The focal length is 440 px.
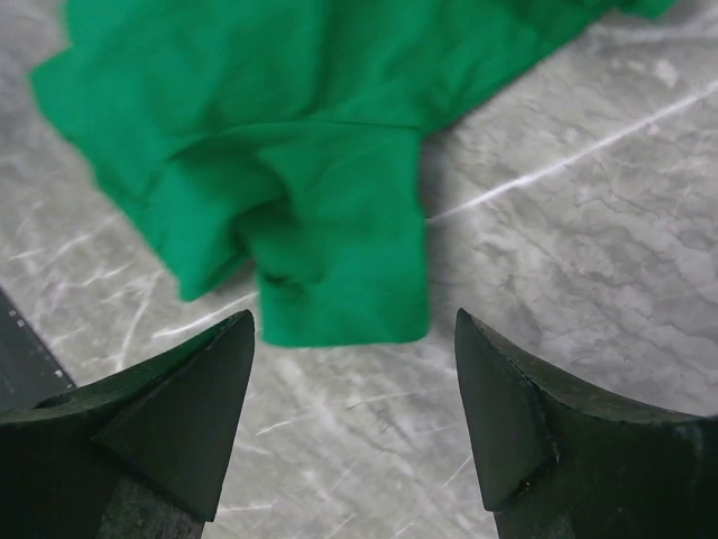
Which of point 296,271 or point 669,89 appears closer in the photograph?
point 669,89

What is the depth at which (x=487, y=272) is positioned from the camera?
187 mm

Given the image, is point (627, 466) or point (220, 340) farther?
point (220, 340)

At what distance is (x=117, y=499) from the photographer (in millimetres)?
70

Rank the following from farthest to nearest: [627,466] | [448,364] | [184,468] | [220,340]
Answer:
[448,364] → [220,340] → [184,468] → [627,466]

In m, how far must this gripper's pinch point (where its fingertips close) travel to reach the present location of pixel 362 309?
0.042

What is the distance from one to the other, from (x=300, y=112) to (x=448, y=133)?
0.200 ft

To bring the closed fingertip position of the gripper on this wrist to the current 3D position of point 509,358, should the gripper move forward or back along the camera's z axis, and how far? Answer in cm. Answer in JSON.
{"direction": "back", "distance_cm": 4.9}

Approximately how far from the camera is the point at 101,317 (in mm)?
305

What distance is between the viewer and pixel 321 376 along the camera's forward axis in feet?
0.778

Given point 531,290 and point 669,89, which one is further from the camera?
point 531,290

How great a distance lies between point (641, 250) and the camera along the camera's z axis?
0.532 feet

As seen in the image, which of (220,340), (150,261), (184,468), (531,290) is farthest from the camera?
(150,261)

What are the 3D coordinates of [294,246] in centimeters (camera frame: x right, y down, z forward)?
(-3.2, -0.9, 19.5)

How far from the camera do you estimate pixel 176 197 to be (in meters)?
0.168

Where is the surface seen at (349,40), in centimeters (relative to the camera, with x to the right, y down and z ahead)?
(-0.6, -8.1, 15.6)

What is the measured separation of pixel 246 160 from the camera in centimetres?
16.7

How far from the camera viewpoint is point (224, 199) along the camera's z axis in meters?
0.166

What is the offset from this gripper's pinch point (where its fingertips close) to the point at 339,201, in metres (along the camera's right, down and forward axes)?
(-0.006, -0.045, 0.030)

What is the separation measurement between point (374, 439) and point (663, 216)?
16.8 cm

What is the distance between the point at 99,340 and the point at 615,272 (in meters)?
0.325

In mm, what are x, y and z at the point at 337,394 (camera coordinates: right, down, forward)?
(-16, 68, 236)

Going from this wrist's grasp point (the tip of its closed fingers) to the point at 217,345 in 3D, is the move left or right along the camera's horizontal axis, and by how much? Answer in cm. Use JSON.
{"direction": "left", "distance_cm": 3.4}

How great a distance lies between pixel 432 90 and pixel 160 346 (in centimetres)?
23.2

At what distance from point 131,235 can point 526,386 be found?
0.261 m

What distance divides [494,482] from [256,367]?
180mm

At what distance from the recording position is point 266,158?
169mm
